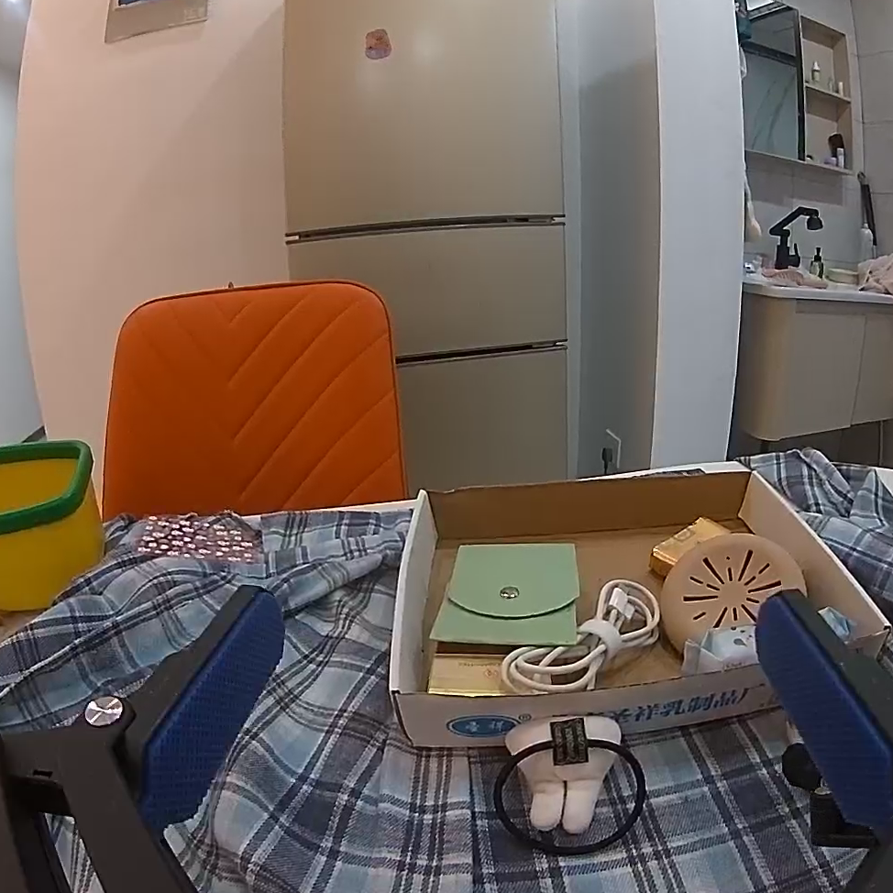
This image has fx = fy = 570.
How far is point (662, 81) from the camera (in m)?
1.043
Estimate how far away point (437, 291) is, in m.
0.994
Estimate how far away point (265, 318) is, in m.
0.505
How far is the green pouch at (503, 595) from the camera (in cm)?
29.6
